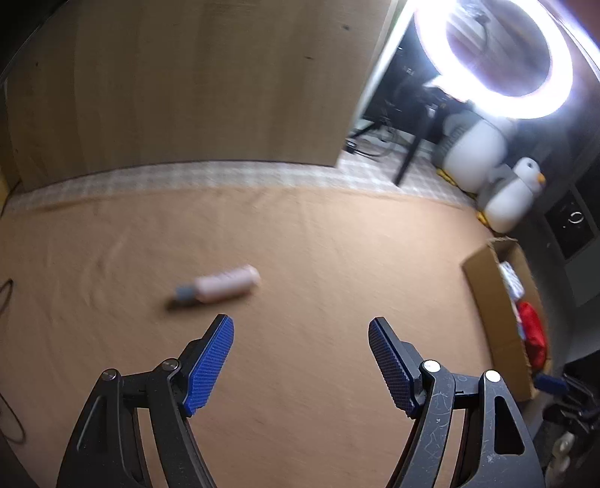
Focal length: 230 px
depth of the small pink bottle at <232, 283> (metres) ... 0.182
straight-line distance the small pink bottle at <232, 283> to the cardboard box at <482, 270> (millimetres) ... 335
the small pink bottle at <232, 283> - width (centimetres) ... 2.2
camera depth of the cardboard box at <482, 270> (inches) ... 10.4
